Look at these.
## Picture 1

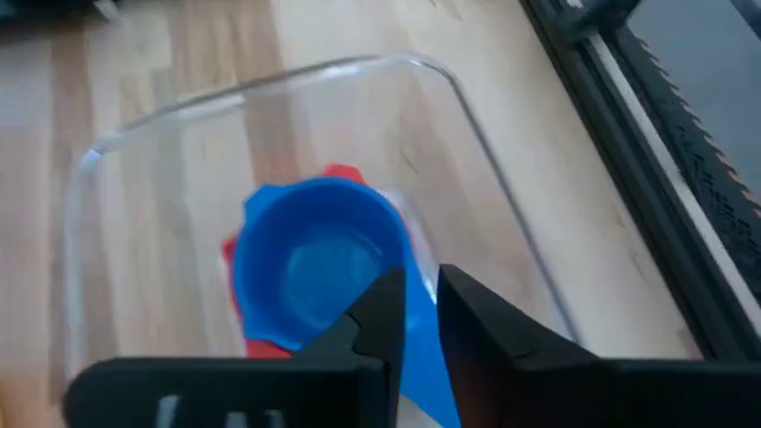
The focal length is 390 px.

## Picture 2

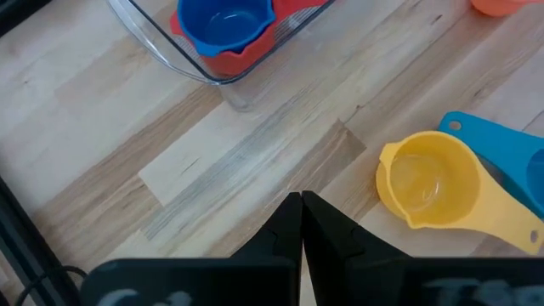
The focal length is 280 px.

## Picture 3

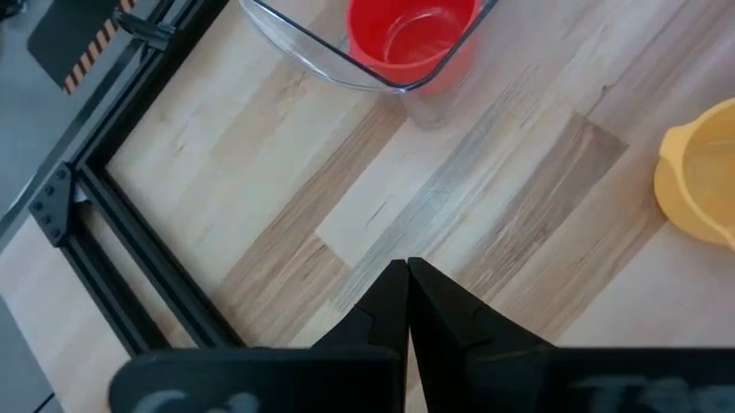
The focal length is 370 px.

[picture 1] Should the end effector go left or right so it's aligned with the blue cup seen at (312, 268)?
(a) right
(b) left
b
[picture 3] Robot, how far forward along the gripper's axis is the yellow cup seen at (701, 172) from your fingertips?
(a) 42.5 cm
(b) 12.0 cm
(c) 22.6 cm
b
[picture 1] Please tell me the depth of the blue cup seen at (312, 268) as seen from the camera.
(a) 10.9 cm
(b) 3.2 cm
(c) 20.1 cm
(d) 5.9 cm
c
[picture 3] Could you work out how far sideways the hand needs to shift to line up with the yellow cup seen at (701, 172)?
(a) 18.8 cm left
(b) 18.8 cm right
b
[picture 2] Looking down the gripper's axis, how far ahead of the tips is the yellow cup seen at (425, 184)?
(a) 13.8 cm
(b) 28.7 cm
a
